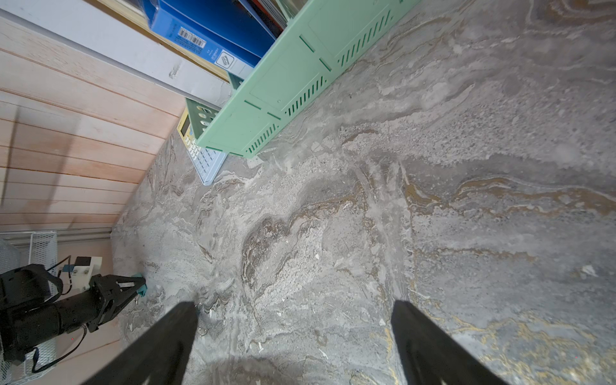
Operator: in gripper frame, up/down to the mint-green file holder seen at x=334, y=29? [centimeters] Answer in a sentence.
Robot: It's 12.2 centimetres up.
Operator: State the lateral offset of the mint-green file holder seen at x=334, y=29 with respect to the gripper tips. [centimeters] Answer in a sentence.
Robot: It's 3.4 centimetres right.
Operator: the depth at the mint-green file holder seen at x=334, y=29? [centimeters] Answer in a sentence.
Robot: It's 19.7 centimetres away.
